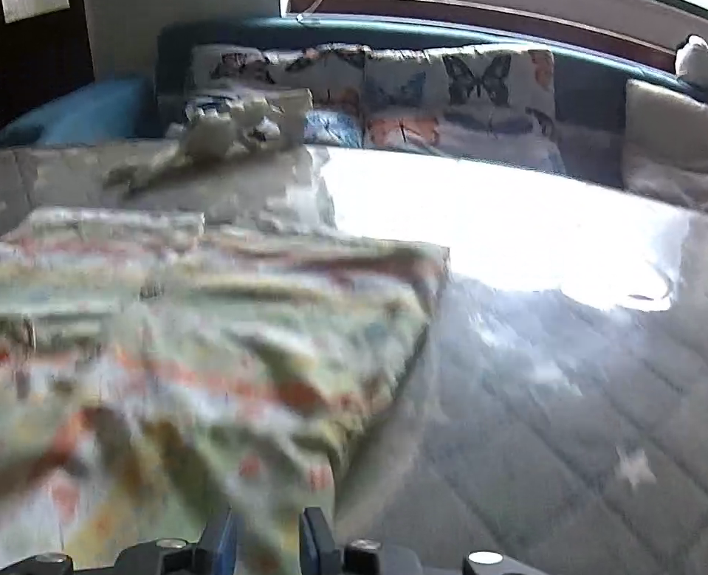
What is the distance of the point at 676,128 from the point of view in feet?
4.93

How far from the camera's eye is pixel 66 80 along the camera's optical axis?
2093 mm

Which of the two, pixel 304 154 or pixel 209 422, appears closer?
pixel 209 422

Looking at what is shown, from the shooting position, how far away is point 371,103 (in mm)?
1639

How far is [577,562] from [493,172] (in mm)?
426

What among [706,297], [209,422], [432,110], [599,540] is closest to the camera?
[599,540]

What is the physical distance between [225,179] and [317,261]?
181 mm

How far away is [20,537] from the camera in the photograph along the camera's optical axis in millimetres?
159

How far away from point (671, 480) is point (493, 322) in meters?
0.14

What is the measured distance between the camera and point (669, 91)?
1.52 metres

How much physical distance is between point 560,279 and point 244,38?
5.458 feet

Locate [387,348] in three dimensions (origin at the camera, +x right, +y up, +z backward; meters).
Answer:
(0.017, -0.031, -0.280)

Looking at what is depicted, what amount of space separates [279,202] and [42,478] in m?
0.31

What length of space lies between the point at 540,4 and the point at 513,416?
2.37 meters

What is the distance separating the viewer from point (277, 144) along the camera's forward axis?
1.907 ft

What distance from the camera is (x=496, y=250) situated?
15.59 inches

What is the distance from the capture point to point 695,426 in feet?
0.83

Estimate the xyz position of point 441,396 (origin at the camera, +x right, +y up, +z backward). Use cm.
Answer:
(4.3, -5.2, -26.1)

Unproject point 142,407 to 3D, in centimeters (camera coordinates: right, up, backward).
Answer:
(-10.1, -5.6, -24.3)

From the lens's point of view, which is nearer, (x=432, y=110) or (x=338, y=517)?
(x=338, y=517)

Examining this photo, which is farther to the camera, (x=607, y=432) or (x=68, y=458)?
(x=607, y=432)

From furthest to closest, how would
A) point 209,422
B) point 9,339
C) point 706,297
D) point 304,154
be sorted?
point 304,154 → point 706,297 → point 9,339 → point 209,422

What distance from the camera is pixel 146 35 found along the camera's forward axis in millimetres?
1827
